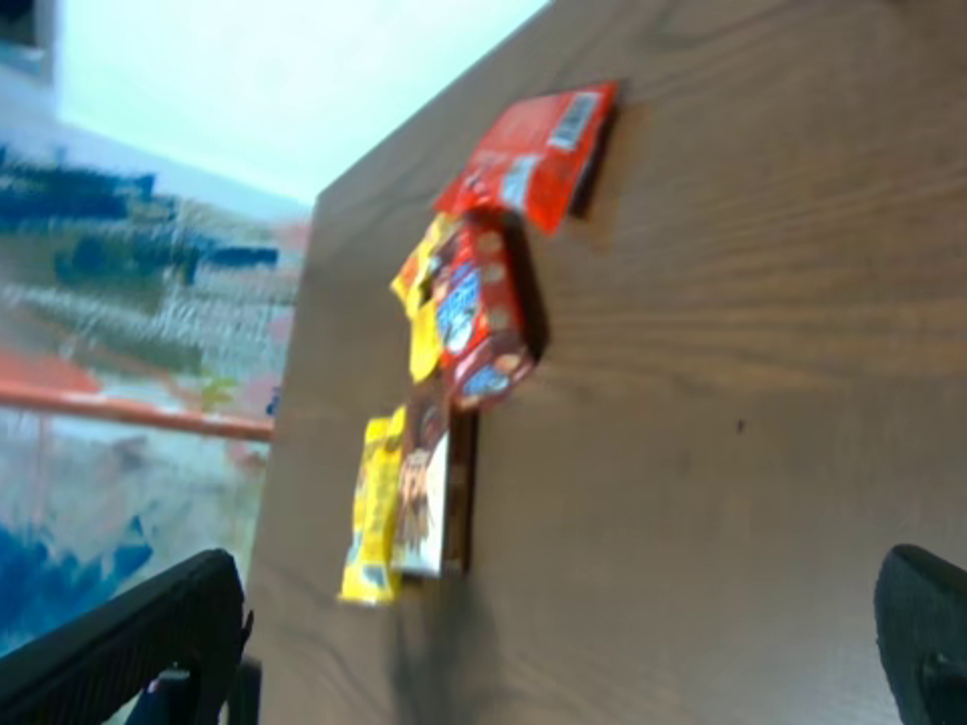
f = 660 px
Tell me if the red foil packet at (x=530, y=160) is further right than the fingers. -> nope
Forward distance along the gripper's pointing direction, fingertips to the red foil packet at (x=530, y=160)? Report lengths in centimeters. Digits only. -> 40.1
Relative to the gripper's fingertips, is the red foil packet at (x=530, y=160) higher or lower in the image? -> higher
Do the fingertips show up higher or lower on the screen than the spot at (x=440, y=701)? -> higher
